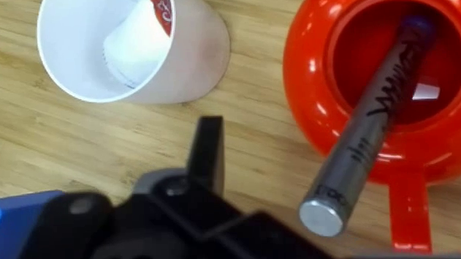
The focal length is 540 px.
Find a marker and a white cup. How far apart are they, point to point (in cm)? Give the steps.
Marker: at (332, 197), depth ≈ 15.5 cm
White cup: at (95, 1), depth ≈ 27.4 cm
Offset in the image plane ≈ 13.0 cm
Depth offset = 27.4 - 15.5 = 11.9 cm
Distance = √(offset in the image plane² + depth offset²) = √(13.0² + 11.9²) = 17.6 cm
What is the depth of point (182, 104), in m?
0.32
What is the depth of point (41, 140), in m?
0.35
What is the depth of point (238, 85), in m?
0.31
